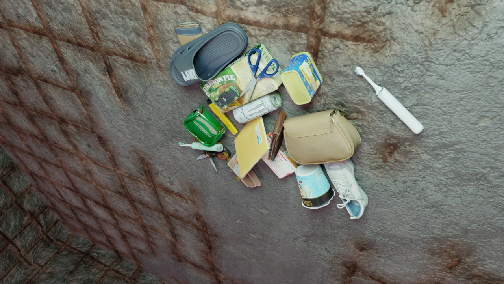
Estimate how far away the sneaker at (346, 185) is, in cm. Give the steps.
Edge pixels: (340, 161), (357, 218)
Real span across the line of sight ≈ 18.0 cm
Apparent span = √((357 - 340)² + (218 - 161)²) = 59 px
Focal length ≈ 360 px
Distance = focal length · real span / apparent span = 360 · 18.0 / 59 = 109.8 cm
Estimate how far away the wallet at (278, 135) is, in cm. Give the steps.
Edge pixels: (282, 110), (273, 160)
Real span across the line of sight ≈ 14.8 cm
Apparent span = √((282 - 273)² + (160 - 110)²) = 51 px
Distance = focal length · real span / apparent span = 360 · 14.8 / 51 = 104.5 cm
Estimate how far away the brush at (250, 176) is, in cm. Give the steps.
Edge pixels: (230, 158), (260, 185)
Real span across the line of sight ≈ 14.5 cm
Apparent span = √((260 - 230)² + (185 - 158)²) = 40 px
Distance = focal length · real span / apparent span = 360 · 14.5 / 40 = 130.5 cm
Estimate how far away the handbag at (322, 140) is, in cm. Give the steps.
Edge pixels: (284, 137), (360, 137)
Real span across the line of sight ≈ 20.9 cm
Apparent span = 360 - 284 = 76 px
Distance = focal length · real span / apparent span = 360 · 20.9 / 76 = 99.0 cm
